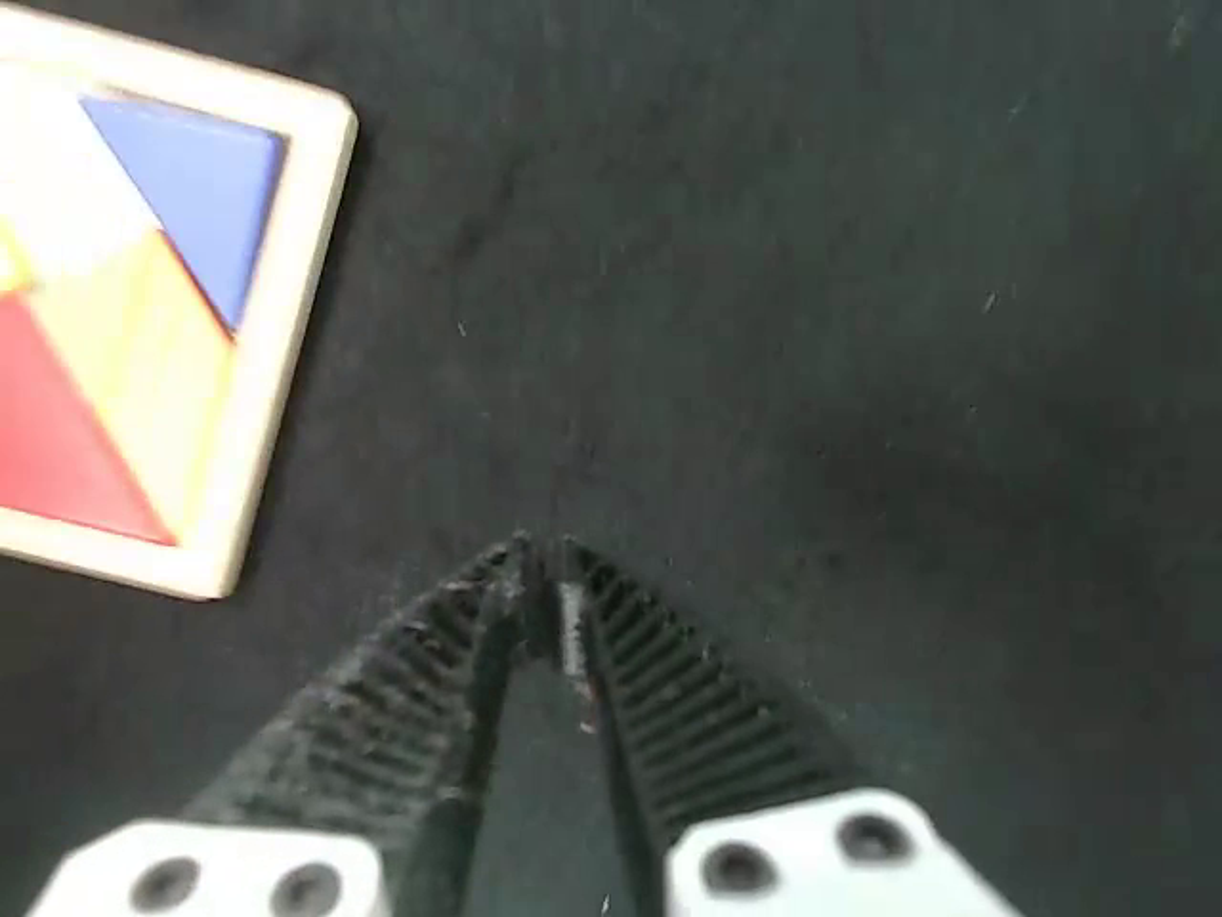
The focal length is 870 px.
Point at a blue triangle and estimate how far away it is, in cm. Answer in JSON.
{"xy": [205, 172], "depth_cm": 20.2}
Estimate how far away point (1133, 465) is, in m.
0.227
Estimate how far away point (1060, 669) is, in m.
0.229
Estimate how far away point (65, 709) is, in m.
0.209
